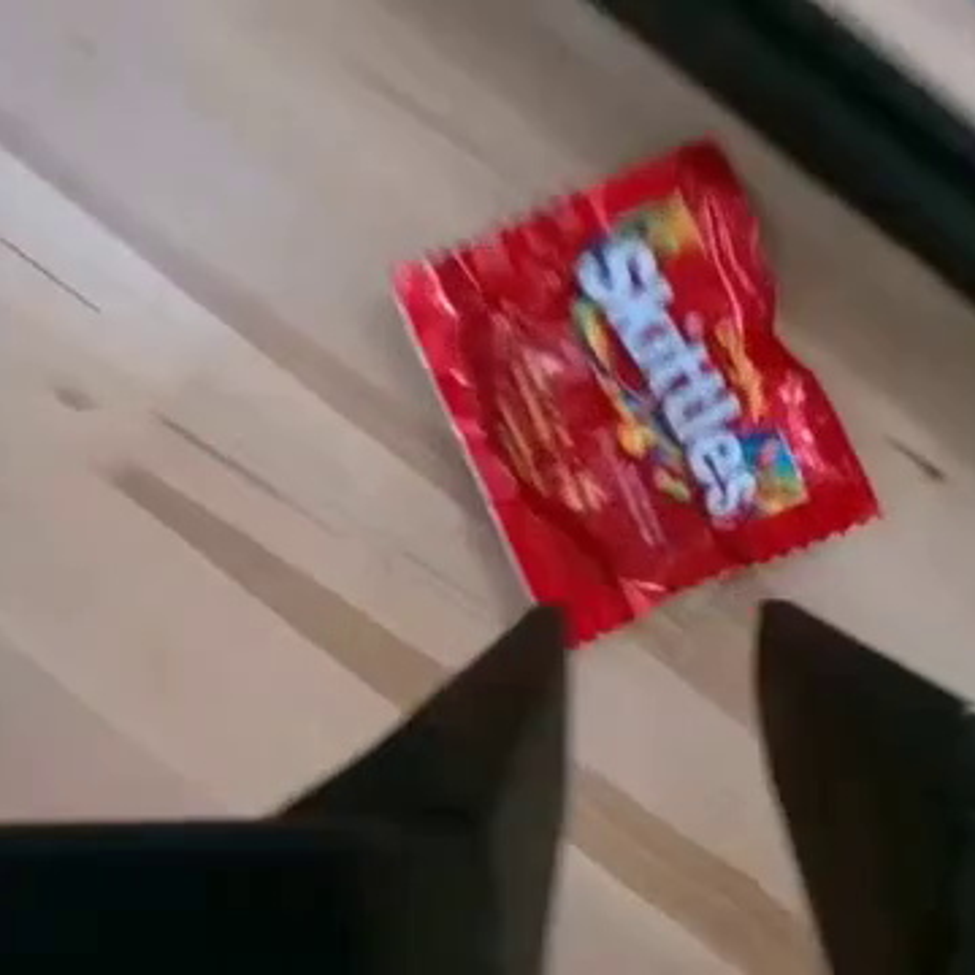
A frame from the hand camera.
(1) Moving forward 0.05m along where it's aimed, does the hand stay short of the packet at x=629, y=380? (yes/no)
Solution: Yes.
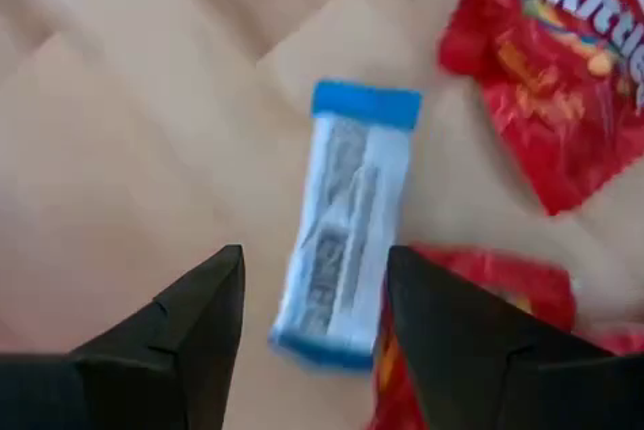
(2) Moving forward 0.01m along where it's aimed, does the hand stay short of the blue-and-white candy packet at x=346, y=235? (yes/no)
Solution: Yes.
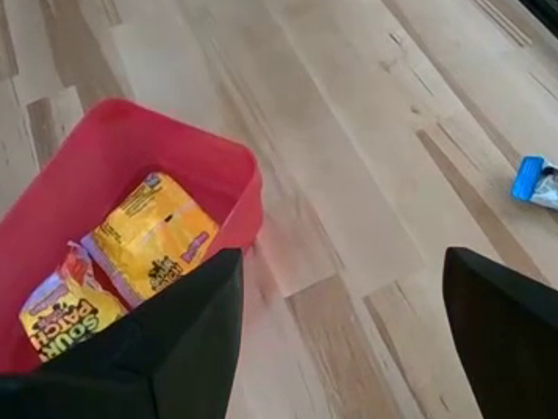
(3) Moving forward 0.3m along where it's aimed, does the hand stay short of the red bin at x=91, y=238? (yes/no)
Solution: No.
